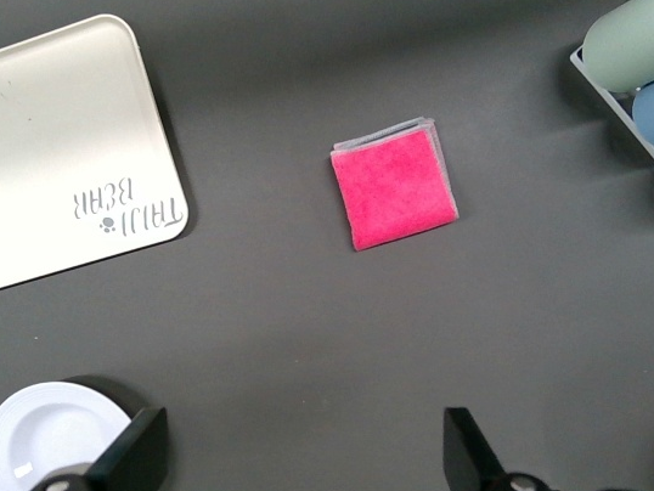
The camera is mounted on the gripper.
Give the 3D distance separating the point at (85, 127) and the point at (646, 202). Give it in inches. About 25.7 in
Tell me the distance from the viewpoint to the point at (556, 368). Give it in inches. About 21.5 in
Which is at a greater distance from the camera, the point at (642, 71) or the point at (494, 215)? The point at (494, 215)
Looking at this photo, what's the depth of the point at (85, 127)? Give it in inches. About 22.3 in
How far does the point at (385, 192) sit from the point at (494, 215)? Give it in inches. About 5.0 in
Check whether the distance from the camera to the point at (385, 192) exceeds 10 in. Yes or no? Yes
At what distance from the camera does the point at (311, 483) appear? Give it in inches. About 23.3 in
